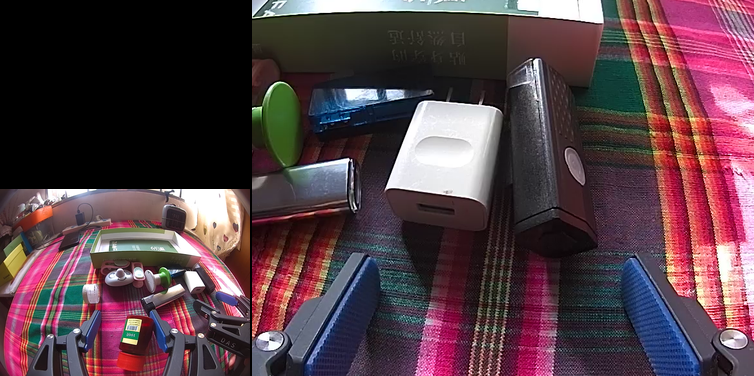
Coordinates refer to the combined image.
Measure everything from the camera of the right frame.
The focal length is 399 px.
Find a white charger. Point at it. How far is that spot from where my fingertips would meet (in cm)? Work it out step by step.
Where the fingertips would meet: at (500, 266), depth ≈ 12.9 cm
White charger: at (446, 167), depth ≈ 12.3 cm
Ahead = object depth − fingertip depth = 12.3 − 12.9 = -0.6 cm
Right of the fingertips ≈ -1.7 cm
Down from the fingertips ≈ -3.3 cm
Straight-line distance = √(ahead² + right² + down²) = √((-0.6)² + (-1.7)² + (-3.3)²) = 3.8 cm
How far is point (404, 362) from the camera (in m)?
0.104
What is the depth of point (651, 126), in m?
0.158
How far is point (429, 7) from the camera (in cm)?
21.0
